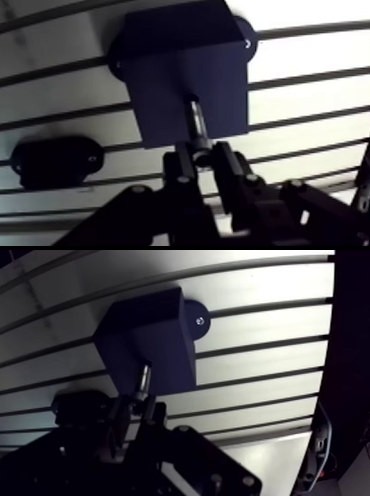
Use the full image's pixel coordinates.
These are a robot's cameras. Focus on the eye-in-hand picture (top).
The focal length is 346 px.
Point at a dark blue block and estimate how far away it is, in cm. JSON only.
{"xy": [185, 66], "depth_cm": 19.8}
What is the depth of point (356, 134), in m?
0.33
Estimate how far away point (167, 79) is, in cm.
20.4
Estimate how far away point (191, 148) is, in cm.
17.0
